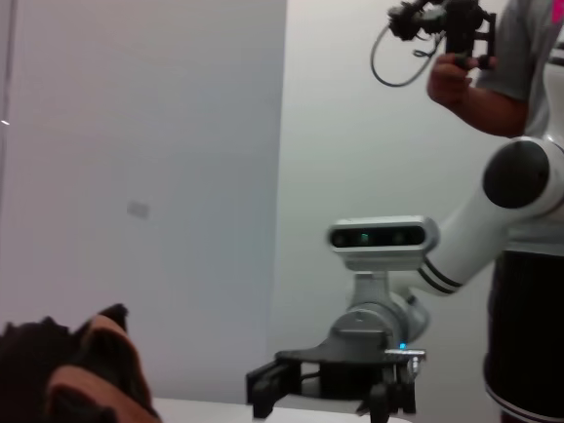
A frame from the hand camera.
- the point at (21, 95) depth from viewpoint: 76.1 cm
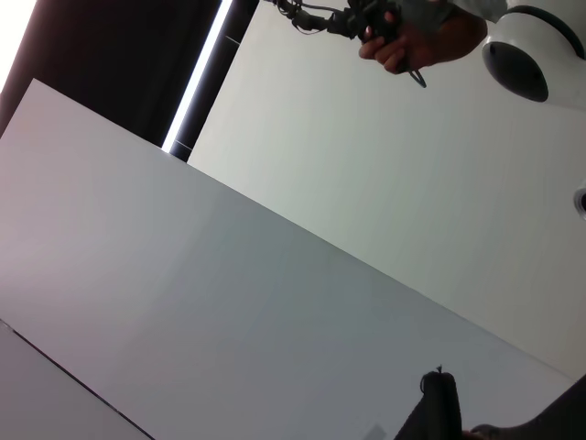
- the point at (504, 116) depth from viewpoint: 165.8 cm
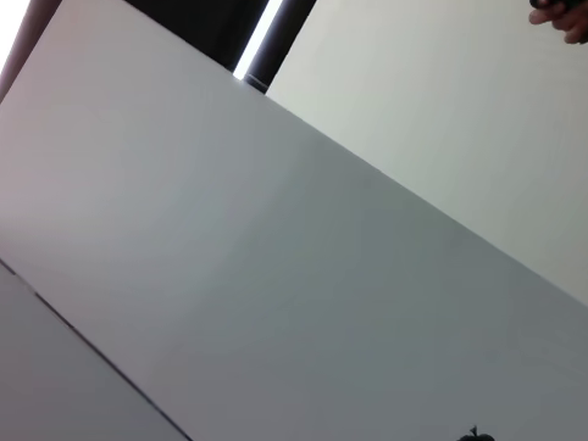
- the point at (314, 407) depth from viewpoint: 74.7 cm
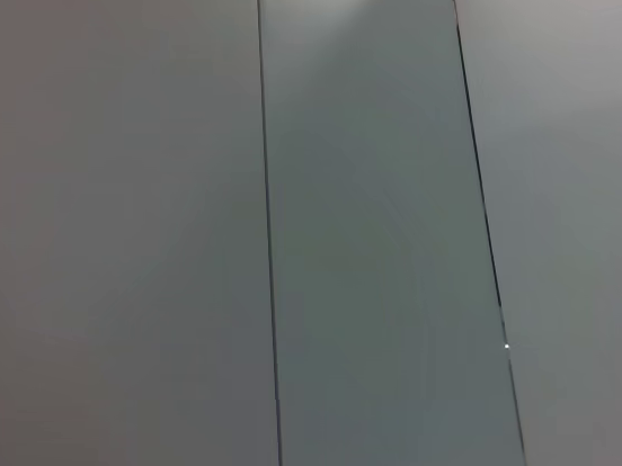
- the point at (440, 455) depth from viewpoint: 65.9 cm
